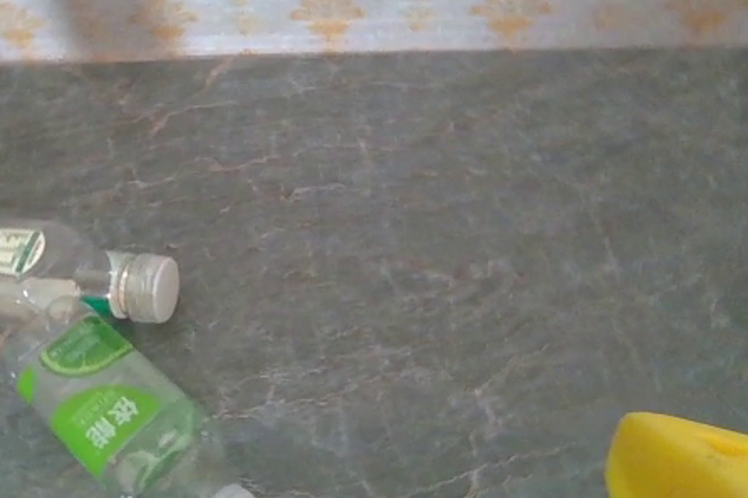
Is the tool center point of the end effector to the right of the label?
Options: No | Yes
Answer: Yes
Say the robot moves its gripper 5.6 inches forward in the direction it's pointing. Would the fingertips end up short of where they'd be level with the label?
Options: No | Yes
Answer: Yes
